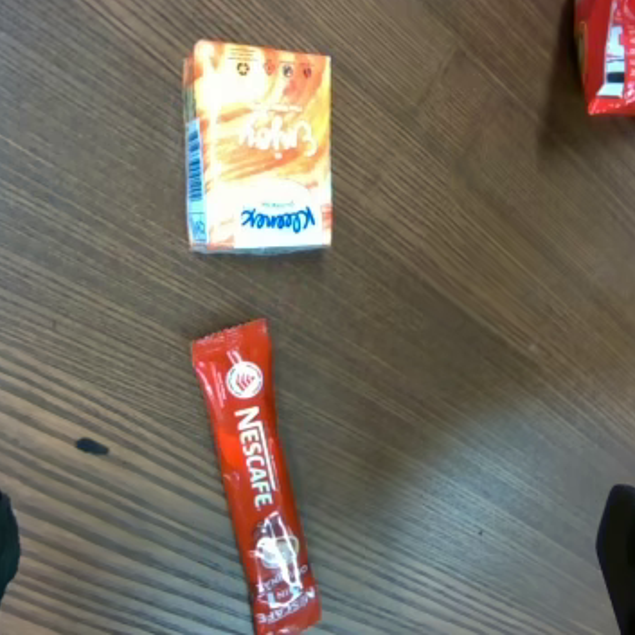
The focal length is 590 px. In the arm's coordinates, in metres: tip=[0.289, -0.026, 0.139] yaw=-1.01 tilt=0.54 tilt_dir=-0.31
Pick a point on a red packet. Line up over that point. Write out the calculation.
Red packet: pixel (232, 353)
Spot straight below the gripper: (144, 354)
Gap right in the picture ≈ 0.034 m
Gap up in the picture ≈ 0.000 m
Picture right, in the arm's axes = (cos(yaw), sin(yaw)) = (cos(-1.01), sin(-1.01)) = (0.532, -0.847)
Picture up, in the arm's axes = (-sin(yaw), cos(yaw)) = (0.847, 0.532)
Move = gap right · picture right + gap up · picture up = 0.034 · (0.532, -0.847) + 0.000 · (0.847, 0.532) = (0.018, -0.029) m
Goal = tip + move = (0.289, -0.026) + (0.018, -0.029) = (0.307, -0.055) m
Distance to move = √(0.018² + (-0.029)²) = 0.034 m
Lined up already (within 0.02 m)? 0.034 ≥ 0.02, so no
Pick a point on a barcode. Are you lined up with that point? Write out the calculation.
Barcode: pixel (196, 227)
Spot straight below the gripper: (144, 354)
Gap right in the picture ≈ 0.017 m
Gap up in the picture ≈ 0.050 m
Picture right, in the arm's axes = (cos(yaw), sin(yaw)) = (cos(-1.01), sin(-1.01)) = (0.532, -0.847)
Picture up, in the arm's axes = (-sin(yaw), cos(yaw)) = (0.847, 0.532)
Move = gap right · picture right + gap up · picture up = 0.017 · (0.532, -0.847) + 0.050 · (0.847, 0.532) = (0.051, 0.012) m
Goal = tip + move = (0.289, -0.026) + (0.051, 0.012) = (0.340, -0.014) m
Distance to move = √(0.051² + 0.012²) = 0.052 m
Lined up (within 0.02 m)? 0.052 ≥ 0.02, so no
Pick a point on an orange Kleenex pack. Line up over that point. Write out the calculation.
Orange Kleenex pack: pixel (258, 89)
Spot straight below the gripper: (144, 354)
Gap right in the picture ≈ 0.037 m
Gap up in the picture ≈ 0.101 m
Picture right, in the arm's axes = (cos(yaw), sin(yaw)) = (cos(-1.01), sin(-1.01)) = (0.532, -0.847)
Picture up, in the arm's axes = (-sin(yaw), cos(yaw)) = (0.847, 0.532)
Move = gap right · picture right + gap up · picture up = 0.037 · (0.532, -0.847) + 0.101 · (0.847, 0.532) = (0.105, 0.022) m
Goal = tip + move = (0.289, -0.026) + (0.105, 0.022) = (0.394, -0.004) m
Distance to move = √(0.105² + 0.022²) = 0.107 m
Lined up already (within 0.02 m)? 0.107 ≥ 0.02, so no
